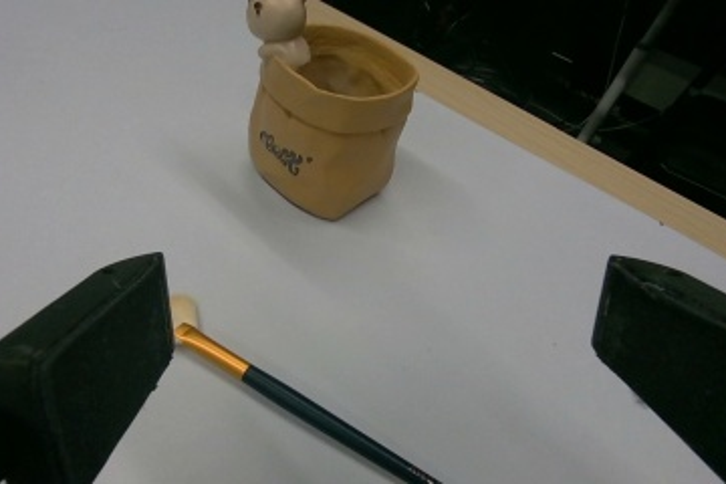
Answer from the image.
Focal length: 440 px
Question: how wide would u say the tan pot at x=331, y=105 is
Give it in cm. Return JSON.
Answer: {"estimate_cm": 7.3}

